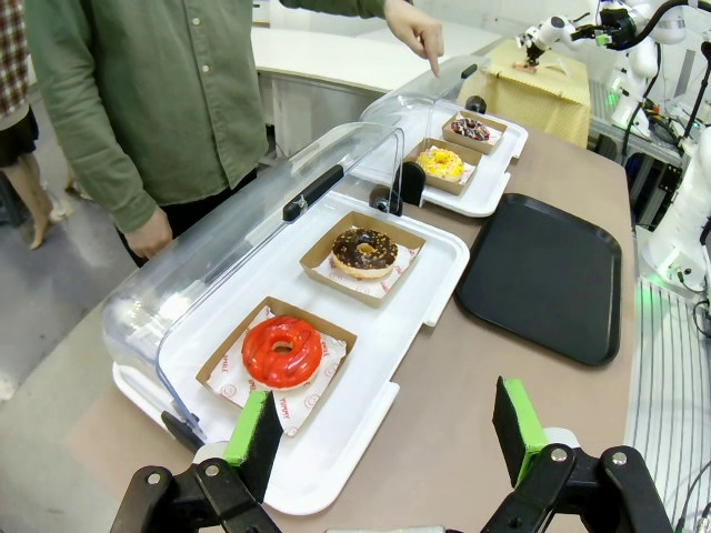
1. If the yellow donut at 442,163 stays put and the red donut at 287,366 is nudged sideways toward it, is the red donut at 287,366 nudged left or right?
Right.
2. If you ran a tape measure from the lens to each object, which of the yellow donut at 442,163 or the red donut at 287,366 would give the smaller reading?
The red donut.
3. In which direction, rightward or leftward from the camera, would a sideways sweep of the red donut at 287,366 bring it into contact with the yellow donut at 442,163?
Rightward.
4. From which side should air be blown at the black tray at 541,274 to move it away from the photo's middle, left or right?
Left.
5. From the point of view of a person staring straight into this camera, is the black tray at 541,274 toward their left or right?
Left.
